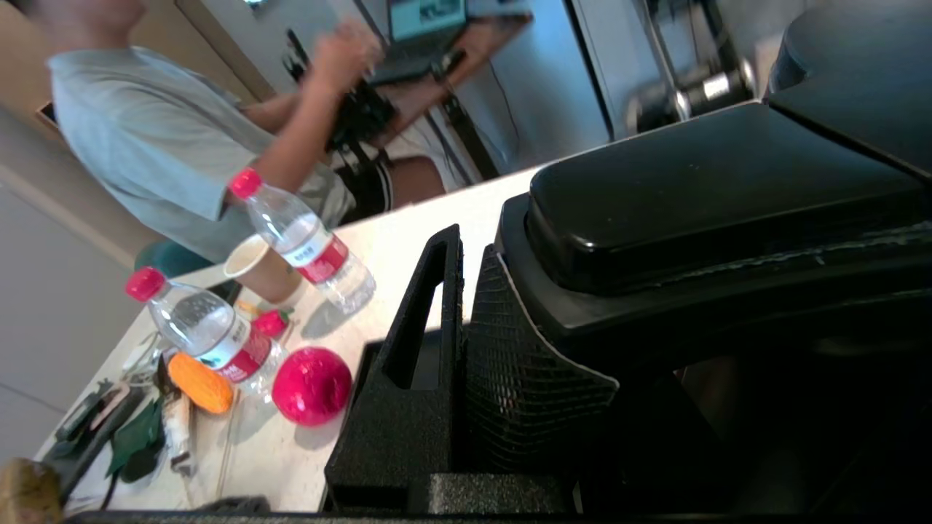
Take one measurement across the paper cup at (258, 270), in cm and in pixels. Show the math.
True span ≈ 11.6 cm
Edge pixels: (235, 248), (294, 304)
Span in pixels = √((294 − 235)² + (304 − 248)²) = 81 px
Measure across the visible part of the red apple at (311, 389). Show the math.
True span ≈ 7.5 cm
Edge pixels: (295, 422), (330, 351)
Span in pixels = √((330 − 295)² + (422 − 351)²) = 79 px
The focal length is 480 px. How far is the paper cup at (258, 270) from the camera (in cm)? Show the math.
Distance from the camera = focal length × true span ÷ span in pixels = 480 × 11.6 ÷ 81 = 68.7 cm
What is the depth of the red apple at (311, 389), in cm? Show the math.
Distance from the camera = focal length × true span ÷ span in pixels = 480 × 7.5 ÷ 79 = 45.6 cm
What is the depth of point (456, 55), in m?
1.186
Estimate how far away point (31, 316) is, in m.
1.579
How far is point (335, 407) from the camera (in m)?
0.479
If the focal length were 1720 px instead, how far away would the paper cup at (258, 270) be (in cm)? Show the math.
Distance from the camera = focal length × true span ÷ span in pixels = 1720 × 11.6 ÷ 81 = 246.3 cm
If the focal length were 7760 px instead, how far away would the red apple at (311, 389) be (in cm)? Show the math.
Distance from the camera = focal length × true span ÷ span in pixels = 7760 × 7.5 ÷ 79 = 736.7 cm
